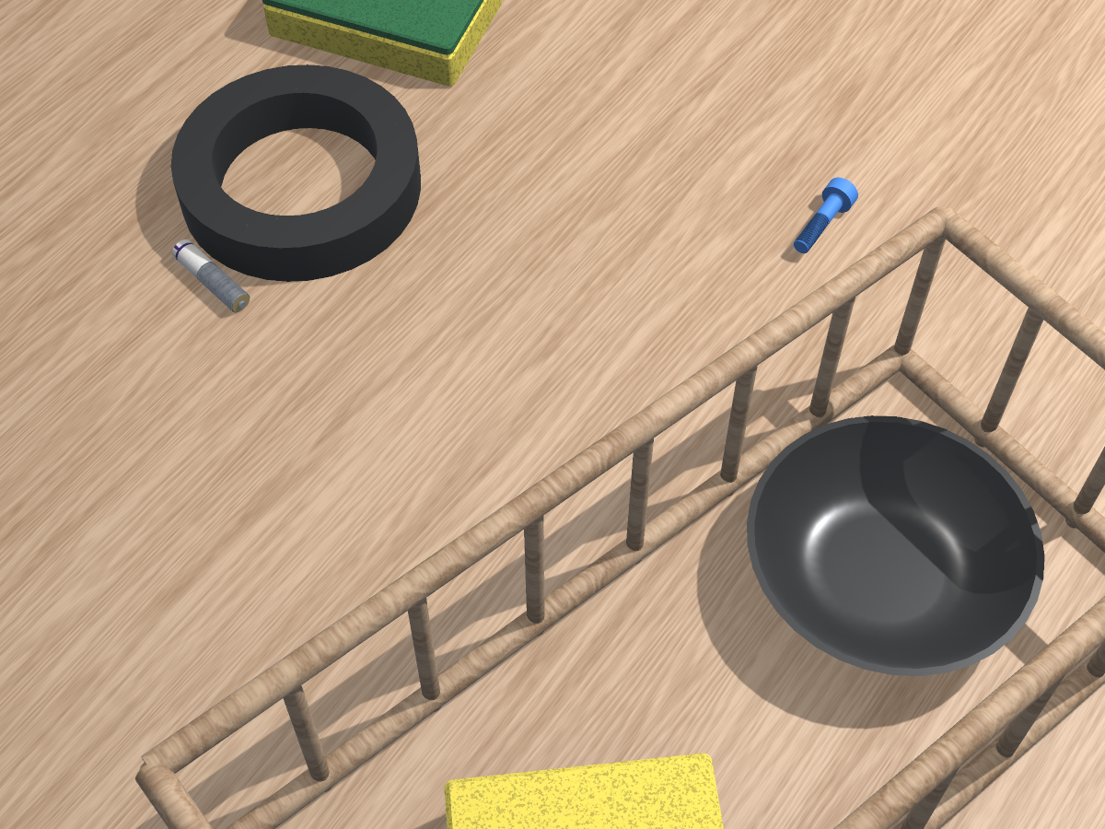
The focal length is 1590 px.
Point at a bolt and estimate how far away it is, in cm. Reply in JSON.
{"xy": [833, 203], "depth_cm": 73.1}
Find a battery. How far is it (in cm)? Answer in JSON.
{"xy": [211, 275], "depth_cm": 71.0}
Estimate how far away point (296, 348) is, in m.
0.700
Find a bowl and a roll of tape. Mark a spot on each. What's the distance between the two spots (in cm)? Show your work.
Bowl: at (895, 545), depth ≈ 64.1 cm
Roll of tape: at (309, 234), depth ≈ 70.5 cm
Gap in the image plane ≈ 28.0 cm
Depth gap = 70.5 − 64.1 = 6.4 cm
Straight-line distance = √(gap in the image plane² + depth gap²) = √(28.0² + 6.4²) = 28.7 cm
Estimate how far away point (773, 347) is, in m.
0.577
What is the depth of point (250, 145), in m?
0.766
